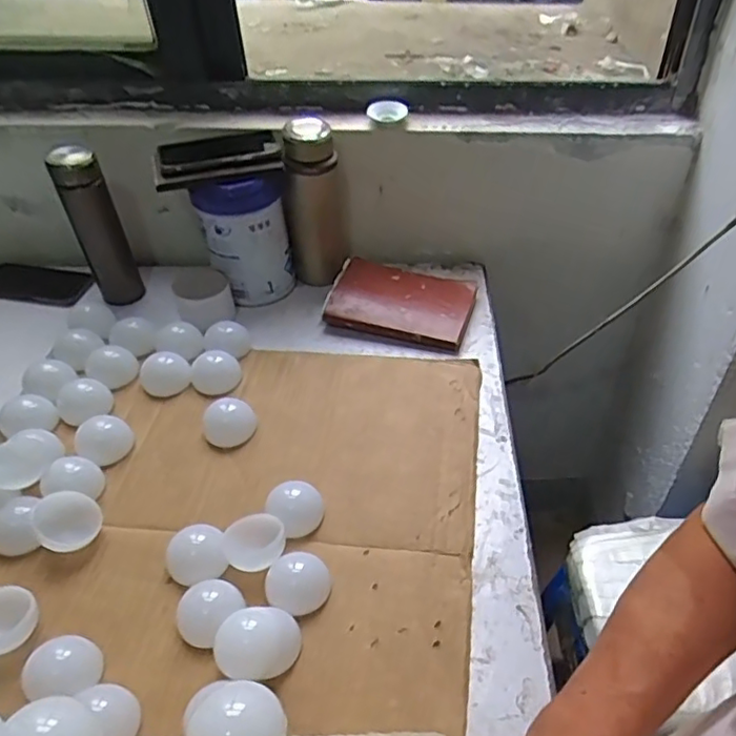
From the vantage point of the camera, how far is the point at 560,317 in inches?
44.54

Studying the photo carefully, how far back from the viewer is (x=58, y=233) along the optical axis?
43.84 inches

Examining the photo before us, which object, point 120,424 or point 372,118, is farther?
point 372,118

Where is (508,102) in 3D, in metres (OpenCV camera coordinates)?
(0.211, -0.390, 0.961)

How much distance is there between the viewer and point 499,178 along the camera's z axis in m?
1.003

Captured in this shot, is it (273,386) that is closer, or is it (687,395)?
(273,386)

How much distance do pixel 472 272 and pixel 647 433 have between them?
17.26 inches

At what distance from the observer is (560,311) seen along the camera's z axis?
1128 mm

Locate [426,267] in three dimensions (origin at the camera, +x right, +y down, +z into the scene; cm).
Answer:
(10.1, -16.5, 107.6)

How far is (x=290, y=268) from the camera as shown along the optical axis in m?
1.034

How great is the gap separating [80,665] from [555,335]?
2.896 ft

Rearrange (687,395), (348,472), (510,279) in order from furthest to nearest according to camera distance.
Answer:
(510,279) → (687,395) → (348,472)

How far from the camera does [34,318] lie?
3.367 ft

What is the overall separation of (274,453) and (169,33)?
2.035ft

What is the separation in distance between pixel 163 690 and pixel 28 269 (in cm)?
77.0

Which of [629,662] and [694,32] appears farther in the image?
[694,32]

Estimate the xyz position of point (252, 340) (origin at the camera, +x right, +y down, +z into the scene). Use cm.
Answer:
(-16.5, -3.8, 96.0)

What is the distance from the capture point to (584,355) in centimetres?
120.8

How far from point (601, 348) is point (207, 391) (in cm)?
73.2

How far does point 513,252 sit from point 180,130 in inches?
21.65

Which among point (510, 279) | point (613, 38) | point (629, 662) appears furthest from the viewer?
point (613, 38)

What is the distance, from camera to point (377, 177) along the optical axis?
3.339ft

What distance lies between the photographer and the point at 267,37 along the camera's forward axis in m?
1.305
